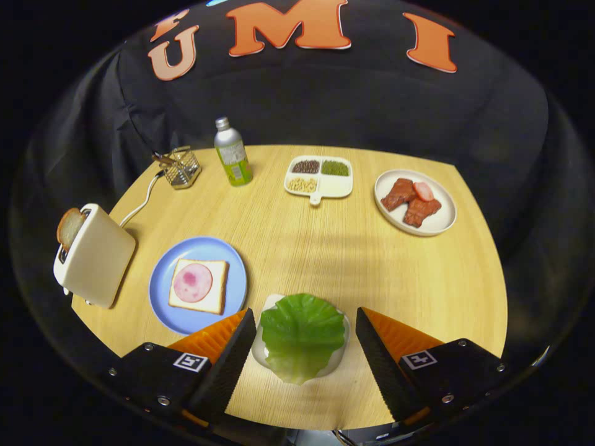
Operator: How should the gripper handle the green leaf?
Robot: Grip it gently by an edge so it doesn't tear or get crushed.
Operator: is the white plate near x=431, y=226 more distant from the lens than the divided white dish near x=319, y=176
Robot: nope
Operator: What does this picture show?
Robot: A gripper's view of a light wooden table set with various foods, dishes, a bottle and a toaster in front of a dark cloth backdrop.
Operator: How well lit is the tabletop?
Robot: Brightly and fairly evenly lit
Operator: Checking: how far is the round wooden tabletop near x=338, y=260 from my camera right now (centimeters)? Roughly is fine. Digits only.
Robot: 34
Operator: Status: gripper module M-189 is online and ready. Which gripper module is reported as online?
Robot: M-189
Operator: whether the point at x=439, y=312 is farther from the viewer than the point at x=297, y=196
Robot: nope
